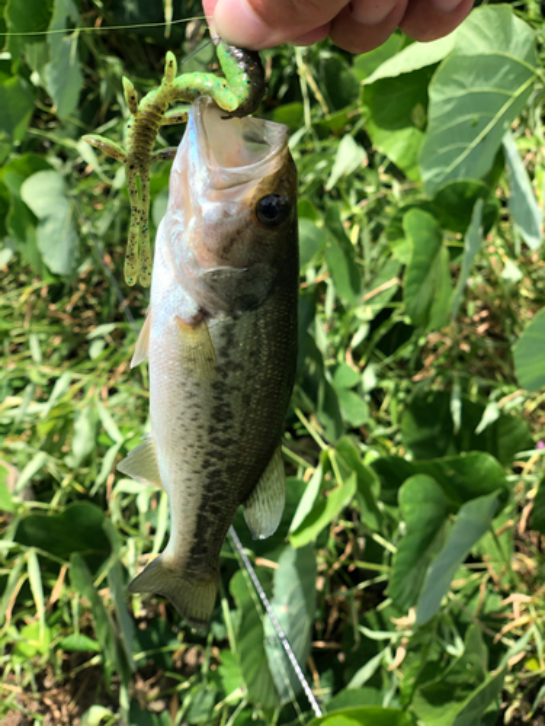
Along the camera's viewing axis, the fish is 305 mm out.
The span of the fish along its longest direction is 183 mm.
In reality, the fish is 55 mm wide.
